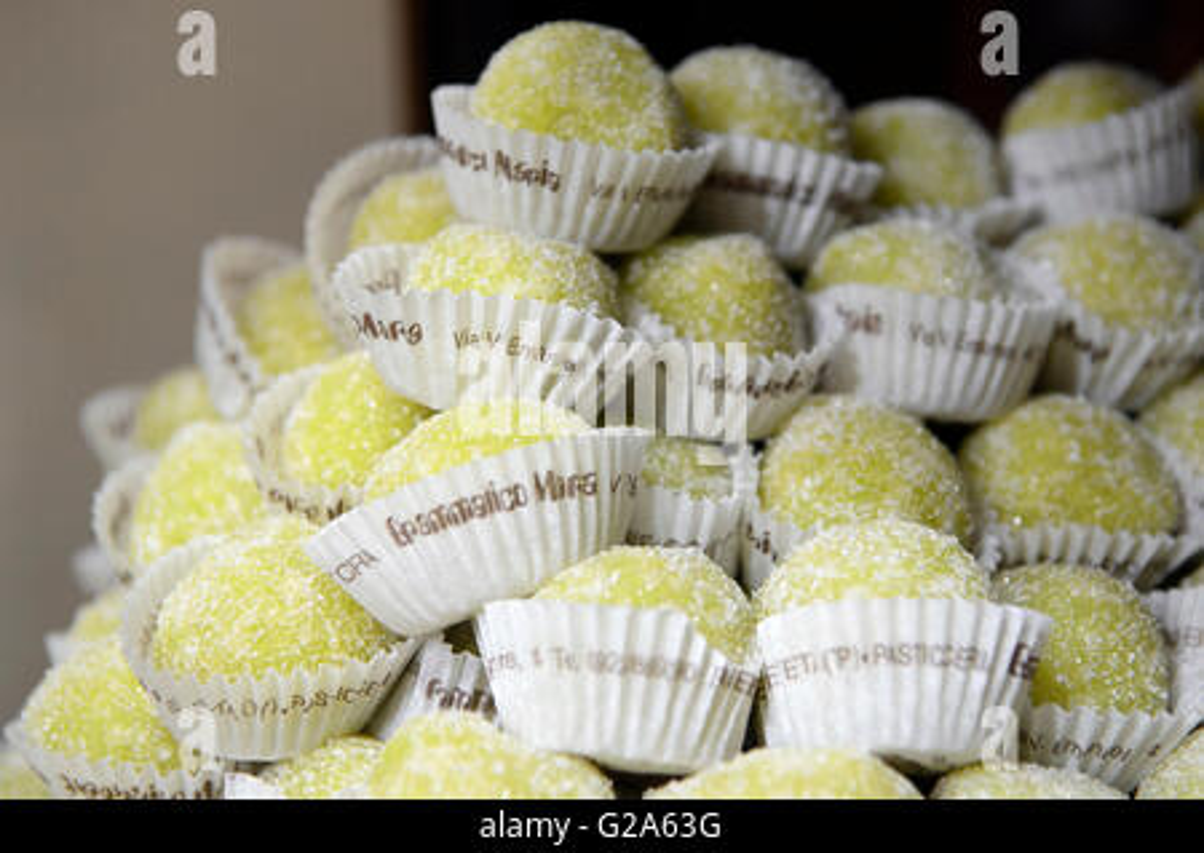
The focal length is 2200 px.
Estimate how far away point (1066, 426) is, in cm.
38.3
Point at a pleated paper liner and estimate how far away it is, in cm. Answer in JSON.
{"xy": [485, 530], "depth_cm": 32.0}
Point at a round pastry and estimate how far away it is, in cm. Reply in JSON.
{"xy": [793, 776], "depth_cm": 29.3}
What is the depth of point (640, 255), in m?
0.381
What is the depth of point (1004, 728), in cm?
30.8
